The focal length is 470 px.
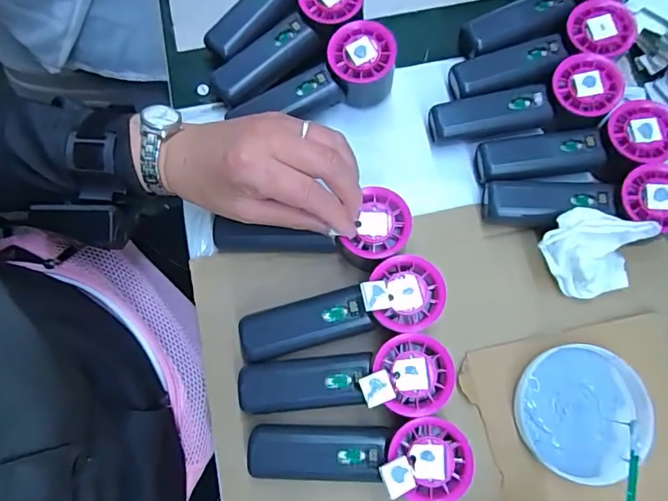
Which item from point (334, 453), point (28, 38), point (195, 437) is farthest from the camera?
point (28, 38)

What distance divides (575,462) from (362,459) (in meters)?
0.169

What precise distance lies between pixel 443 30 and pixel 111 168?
1.104 feet

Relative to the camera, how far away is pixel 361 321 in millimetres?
355

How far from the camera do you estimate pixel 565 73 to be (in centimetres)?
39.7

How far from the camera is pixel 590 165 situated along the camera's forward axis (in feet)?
1.297

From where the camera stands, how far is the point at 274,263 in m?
0.407

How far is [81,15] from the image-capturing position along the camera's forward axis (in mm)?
595

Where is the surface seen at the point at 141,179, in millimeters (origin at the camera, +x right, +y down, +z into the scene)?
(-140, -52, 344)

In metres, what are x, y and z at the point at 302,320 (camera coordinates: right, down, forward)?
(-0.024, 0.053, 0.361)

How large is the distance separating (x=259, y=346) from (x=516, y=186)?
0.805ft

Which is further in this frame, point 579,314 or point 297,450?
point 579,314

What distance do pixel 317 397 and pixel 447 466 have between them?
101 millimetres

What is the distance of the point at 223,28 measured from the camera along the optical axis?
42.6 centimetres

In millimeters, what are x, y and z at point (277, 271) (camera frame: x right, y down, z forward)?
(-48, 18, 409)

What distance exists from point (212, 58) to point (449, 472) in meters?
0.401

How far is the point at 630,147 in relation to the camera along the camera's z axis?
0.384 m

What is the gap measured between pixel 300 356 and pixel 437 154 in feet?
0.720

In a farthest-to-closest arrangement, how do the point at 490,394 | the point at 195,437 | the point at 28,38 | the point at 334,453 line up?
the point at 28,38
the point at 195,437
the point at 490,394
the point at 334,453

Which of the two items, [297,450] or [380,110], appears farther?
[380,110]

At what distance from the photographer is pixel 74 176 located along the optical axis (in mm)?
348

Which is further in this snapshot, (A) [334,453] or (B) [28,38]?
(B) [28,38]

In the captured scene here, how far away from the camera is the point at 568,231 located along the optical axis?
1.173ft
